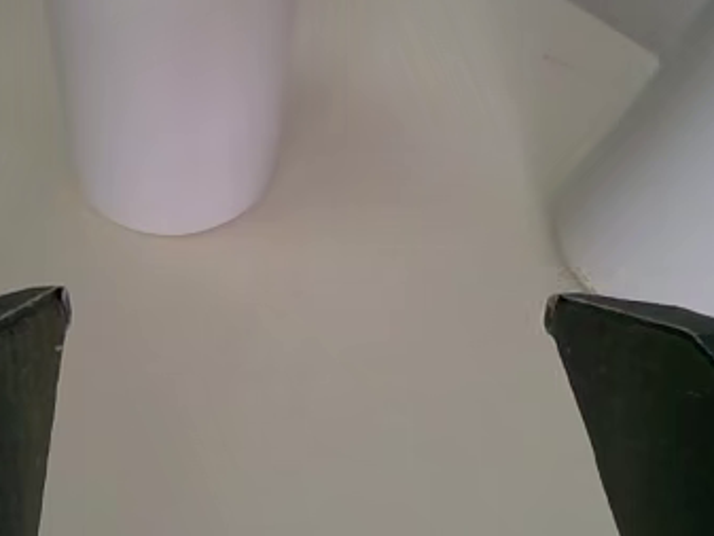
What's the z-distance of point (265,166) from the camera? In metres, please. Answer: 0.303 m
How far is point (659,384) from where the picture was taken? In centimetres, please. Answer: 8.5 cm
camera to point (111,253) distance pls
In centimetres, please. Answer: 28.9 cm
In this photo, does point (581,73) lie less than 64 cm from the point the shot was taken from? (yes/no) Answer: yes
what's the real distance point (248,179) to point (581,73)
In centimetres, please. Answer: 18.3 cm
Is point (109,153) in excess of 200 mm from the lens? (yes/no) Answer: yes
